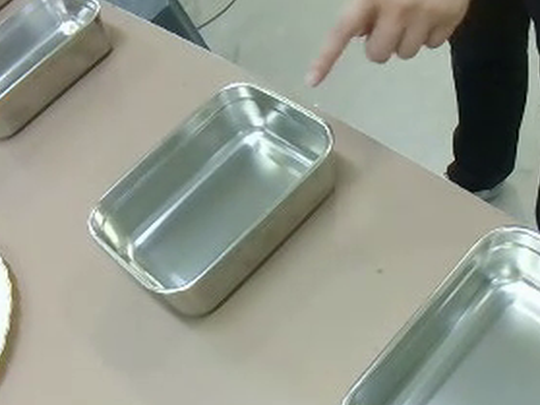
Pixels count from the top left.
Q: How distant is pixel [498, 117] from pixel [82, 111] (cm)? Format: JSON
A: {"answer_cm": 91.6}
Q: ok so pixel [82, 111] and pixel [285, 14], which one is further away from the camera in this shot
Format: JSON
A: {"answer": "pixel [285, 14]"}
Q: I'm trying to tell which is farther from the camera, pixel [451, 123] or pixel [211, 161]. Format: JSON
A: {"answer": "pixel [451, 123]"}
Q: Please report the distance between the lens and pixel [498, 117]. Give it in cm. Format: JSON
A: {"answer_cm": 135.0}
